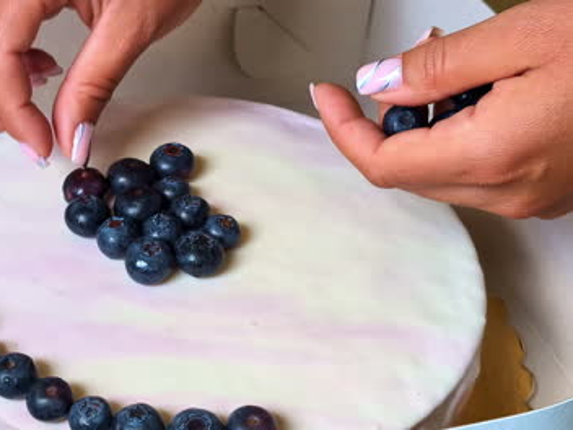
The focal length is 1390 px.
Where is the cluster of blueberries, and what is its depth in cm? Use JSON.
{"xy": [150, 217], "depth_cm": 45.6}
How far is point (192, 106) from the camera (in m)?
0.53
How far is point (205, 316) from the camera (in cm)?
44.4
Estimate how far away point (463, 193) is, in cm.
42.5
